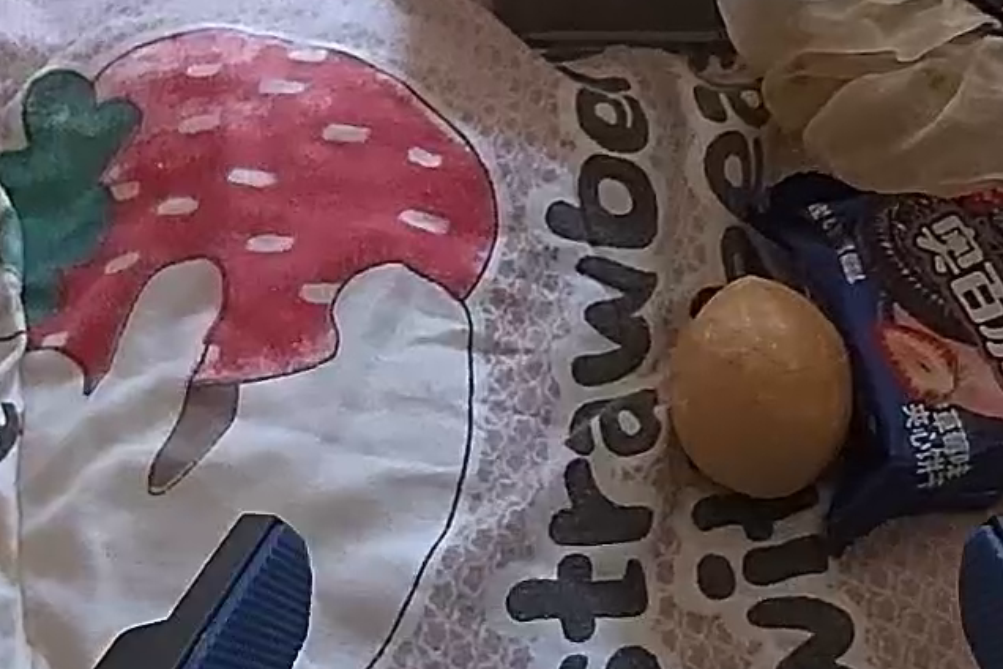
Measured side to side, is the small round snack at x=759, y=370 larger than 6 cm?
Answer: Nope
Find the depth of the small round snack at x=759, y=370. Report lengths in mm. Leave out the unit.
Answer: 149
